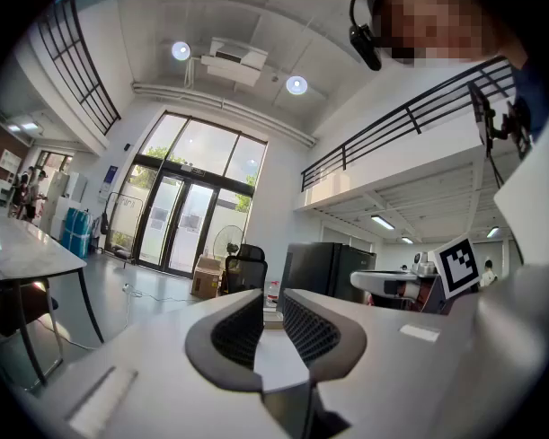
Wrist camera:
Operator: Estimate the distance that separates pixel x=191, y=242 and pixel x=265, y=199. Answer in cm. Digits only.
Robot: 215.6
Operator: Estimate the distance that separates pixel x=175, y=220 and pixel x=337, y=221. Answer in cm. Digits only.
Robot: 481.9
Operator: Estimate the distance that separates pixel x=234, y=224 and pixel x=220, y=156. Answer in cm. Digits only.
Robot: 198.8
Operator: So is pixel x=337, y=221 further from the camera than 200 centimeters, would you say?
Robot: Yes
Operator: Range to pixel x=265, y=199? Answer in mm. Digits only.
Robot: 3547
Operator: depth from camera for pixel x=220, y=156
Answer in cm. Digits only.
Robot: 345.9
